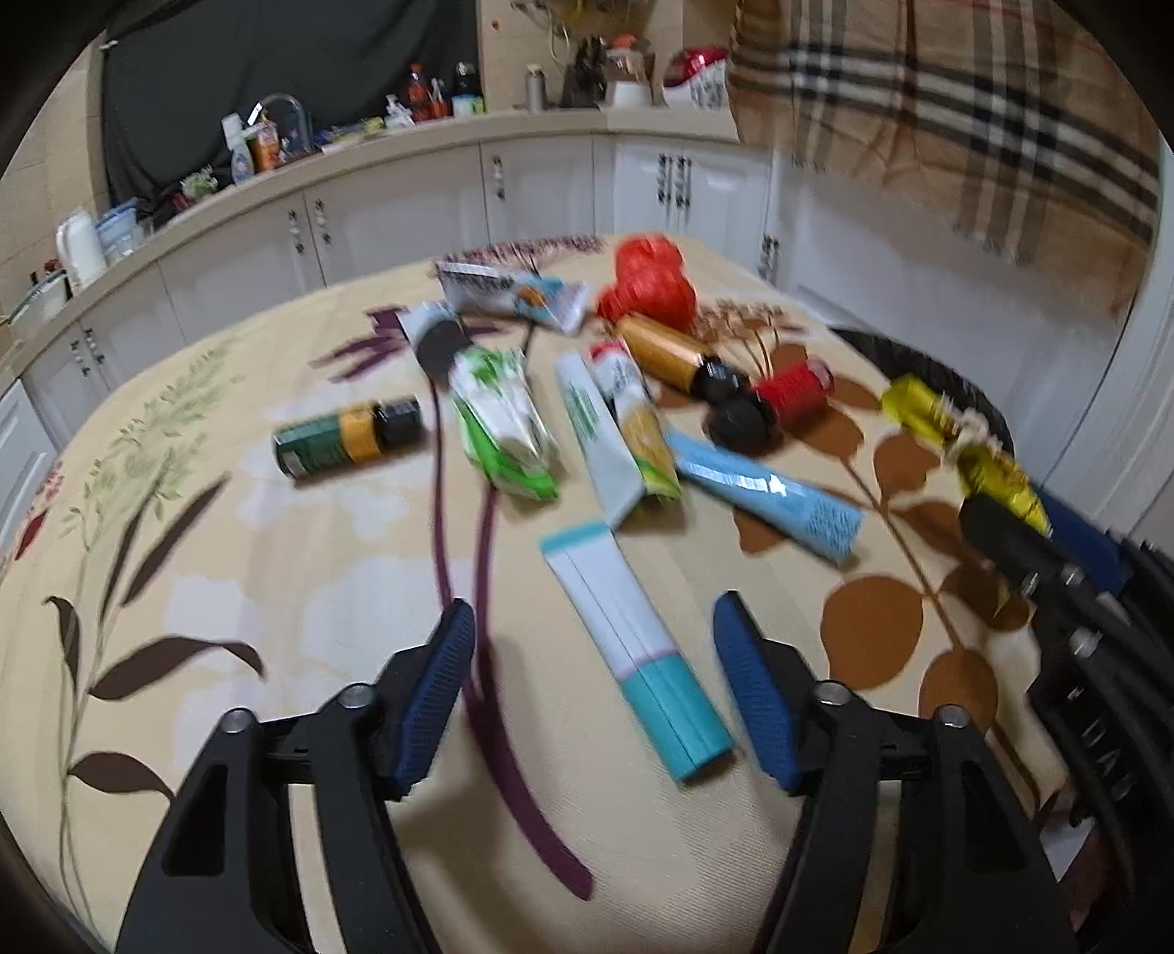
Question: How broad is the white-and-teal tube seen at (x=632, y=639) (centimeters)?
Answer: That'd be about 1.9 centimeters.

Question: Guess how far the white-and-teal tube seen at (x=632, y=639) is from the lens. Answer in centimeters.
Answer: Approximately 11.5 centimeters.

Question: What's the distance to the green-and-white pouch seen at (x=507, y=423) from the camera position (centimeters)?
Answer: That's 15.6 centimeters.

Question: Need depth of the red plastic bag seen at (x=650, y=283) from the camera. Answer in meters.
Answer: 0.215 meters from the camera.

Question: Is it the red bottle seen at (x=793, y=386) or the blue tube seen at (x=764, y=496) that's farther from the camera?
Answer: the red bottle

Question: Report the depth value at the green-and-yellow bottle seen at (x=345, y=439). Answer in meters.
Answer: 0.169 meters from the camera.

